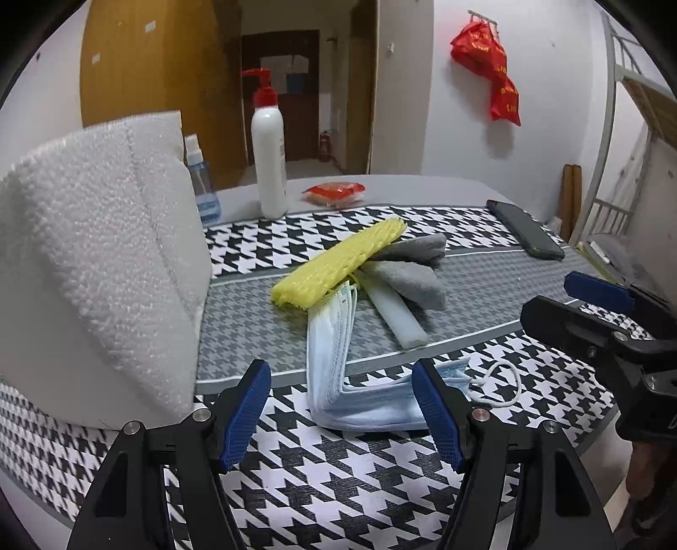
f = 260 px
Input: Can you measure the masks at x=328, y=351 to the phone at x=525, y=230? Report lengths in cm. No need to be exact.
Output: 35cm
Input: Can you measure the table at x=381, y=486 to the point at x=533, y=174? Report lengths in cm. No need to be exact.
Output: 200cm
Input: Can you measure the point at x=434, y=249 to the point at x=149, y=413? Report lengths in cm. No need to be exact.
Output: 25cm
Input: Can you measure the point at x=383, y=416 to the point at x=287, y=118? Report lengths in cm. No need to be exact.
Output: 383cm
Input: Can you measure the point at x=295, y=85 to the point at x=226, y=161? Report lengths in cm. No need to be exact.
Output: 172cm
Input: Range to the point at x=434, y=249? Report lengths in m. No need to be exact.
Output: 0.23m
